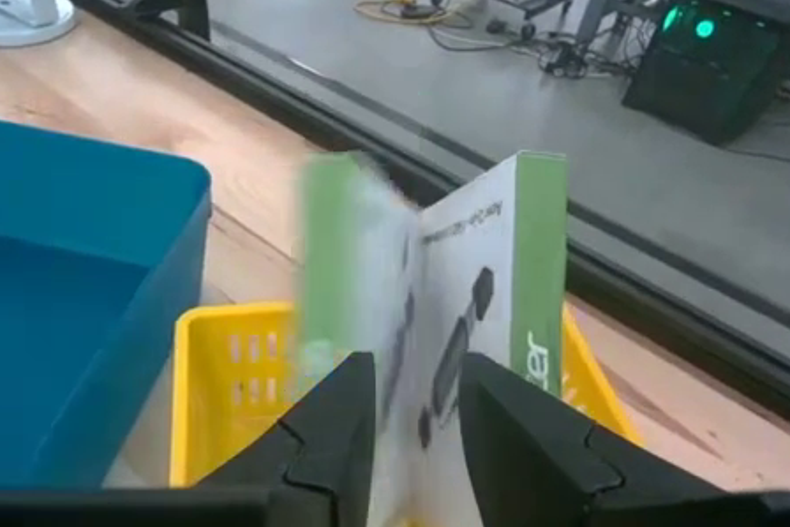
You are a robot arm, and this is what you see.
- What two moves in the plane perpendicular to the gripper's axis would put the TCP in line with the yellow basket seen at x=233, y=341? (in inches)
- It's 2.4 in to the left and 1.7 in down in the gripper's frame.
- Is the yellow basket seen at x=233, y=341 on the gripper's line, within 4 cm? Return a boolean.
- False
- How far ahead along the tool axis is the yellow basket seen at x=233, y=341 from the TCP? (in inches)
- Still 3.9 in.
